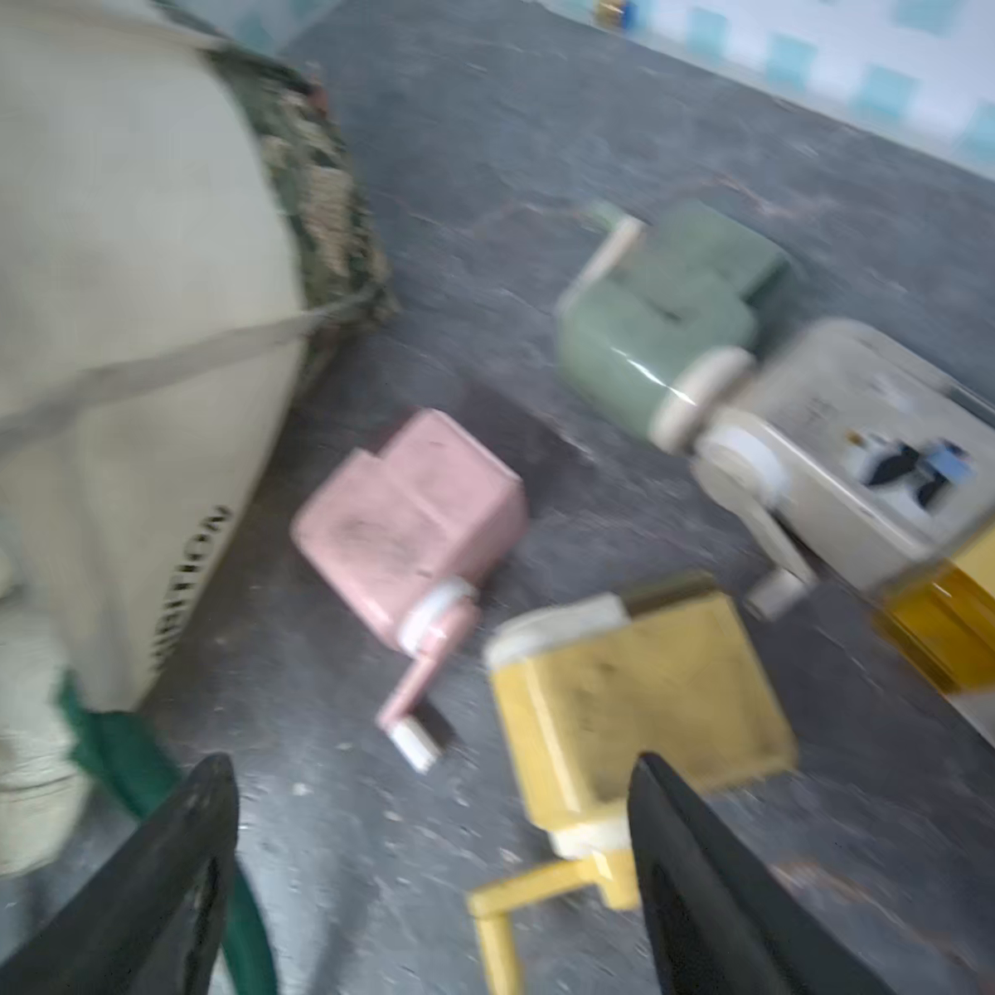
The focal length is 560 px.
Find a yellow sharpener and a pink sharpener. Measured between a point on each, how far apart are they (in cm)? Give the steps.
Yellow sharpener: at (626, 675), depth ≈ 18.6 cm
Pink sharpener: at (416, 516), depth ≈ 21.3 cm
Offset in the image plane ≈ 8.6 cm
Depth offset = 21.3 - 18.6 = 2.7 cm
Straight-line distance = √(offset in the image plane² + depth offset²) = √(8.6² + 2.7²) = 9.0 cm
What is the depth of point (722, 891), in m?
0.06
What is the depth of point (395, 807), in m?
0.23
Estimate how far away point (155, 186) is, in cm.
19.8
